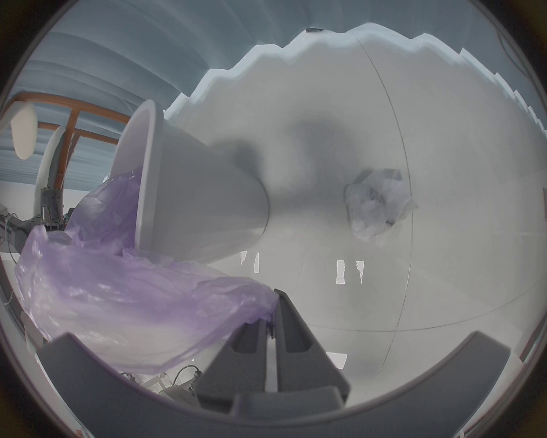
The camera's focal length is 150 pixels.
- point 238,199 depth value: 0.20 metres
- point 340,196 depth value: 0.25 metres
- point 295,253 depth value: 0.28 metres
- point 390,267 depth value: 0.21 metres
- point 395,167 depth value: 0.21 metres
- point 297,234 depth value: 0.28 metres
